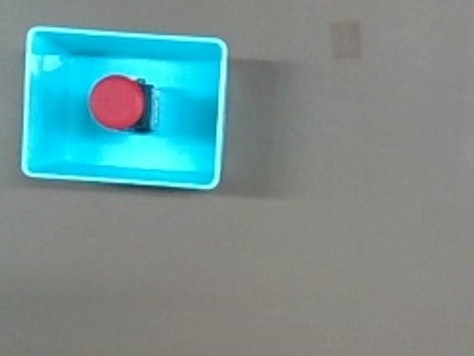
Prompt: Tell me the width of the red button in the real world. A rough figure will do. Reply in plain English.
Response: About 4cm, judging by the image.

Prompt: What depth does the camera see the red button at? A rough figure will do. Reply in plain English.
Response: 54cm.

